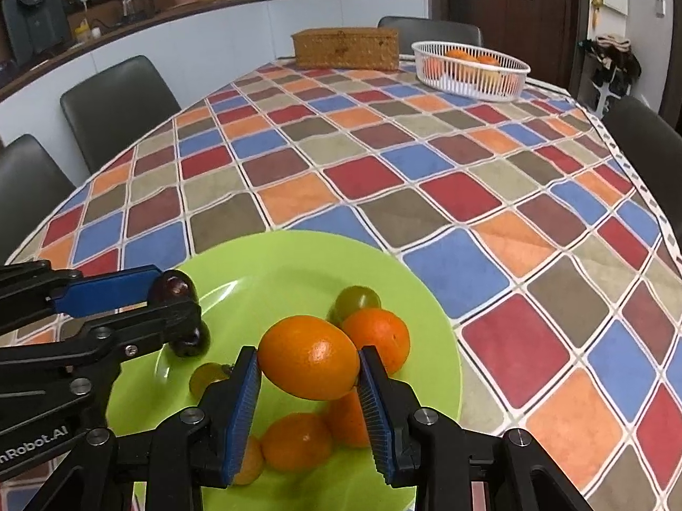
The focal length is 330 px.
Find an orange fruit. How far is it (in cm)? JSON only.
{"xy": [304, 354], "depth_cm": 10.4}
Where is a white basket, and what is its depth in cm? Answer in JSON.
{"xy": [448, 74], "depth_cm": 52.4}
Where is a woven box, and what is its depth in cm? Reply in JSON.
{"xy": [319, 48], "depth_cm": 65.7}
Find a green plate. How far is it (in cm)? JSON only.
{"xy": [255, 281], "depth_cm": 23.6}
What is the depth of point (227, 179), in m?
0.360
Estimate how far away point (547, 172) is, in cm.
32.0
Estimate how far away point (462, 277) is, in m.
0.229
